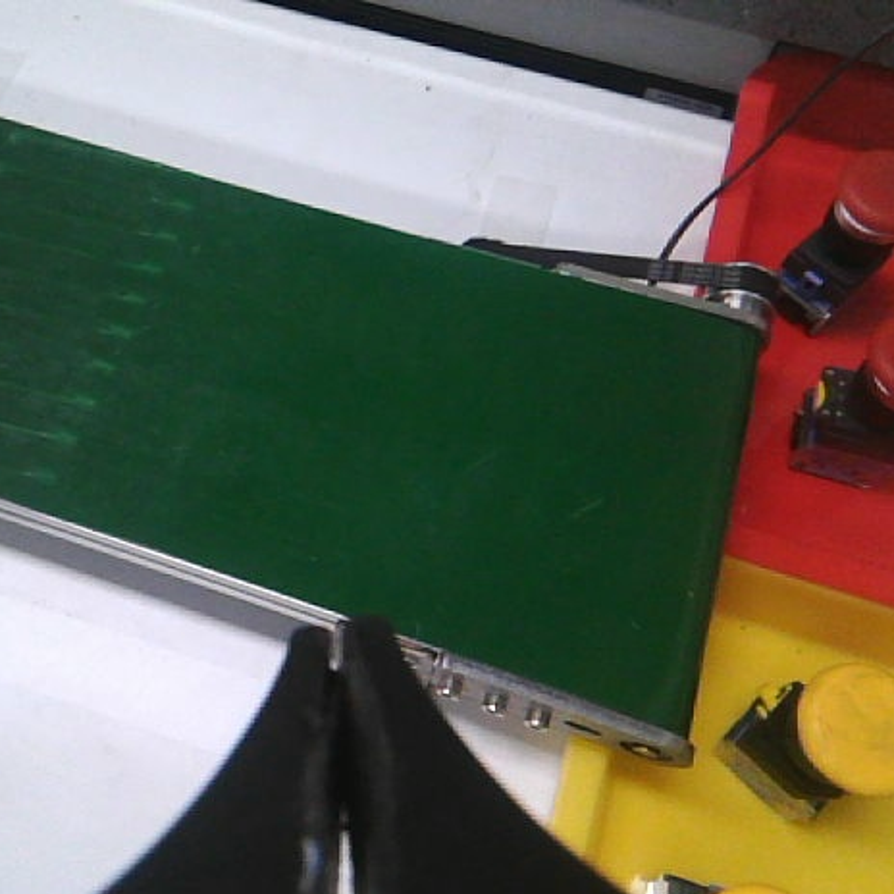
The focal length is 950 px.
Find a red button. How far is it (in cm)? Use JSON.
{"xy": [889, 193], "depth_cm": 35.5}
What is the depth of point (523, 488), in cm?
31.7
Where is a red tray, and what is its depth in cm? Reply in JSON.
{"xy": [881, 544], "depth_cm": 37.8}
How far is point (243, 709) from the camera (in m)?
0.357
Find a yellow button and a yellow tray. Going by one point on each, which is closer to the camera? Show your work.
Yellow button: pixel (864, 723), depth ≈ 28.1 cm
Yellow tray: pixel (871, 862), depth ≈ 33.2 cm
Comparison: 28.1 < 33.2
Answer: yellow button
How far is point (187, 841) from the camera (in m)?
0.071
